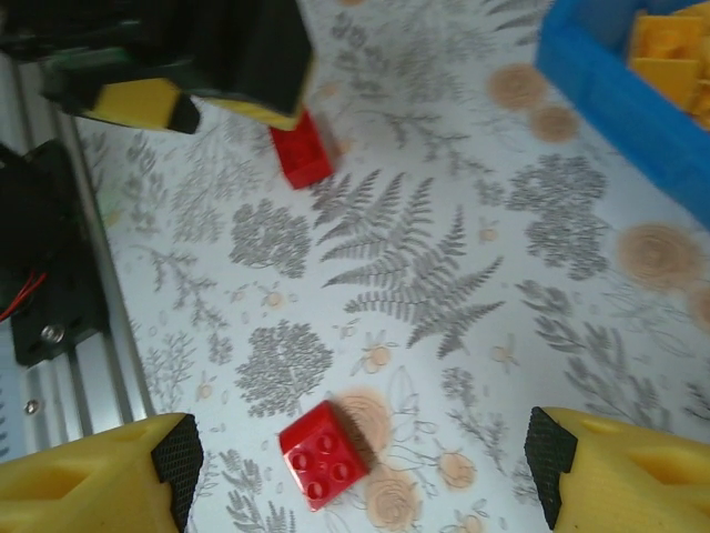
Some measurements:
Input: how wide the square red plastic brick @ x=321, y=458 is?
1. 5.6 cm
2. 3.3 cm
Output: 2
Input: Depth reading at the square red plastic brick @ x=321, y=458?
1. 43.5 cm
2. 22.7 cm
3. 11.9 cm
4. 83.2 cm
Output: 2
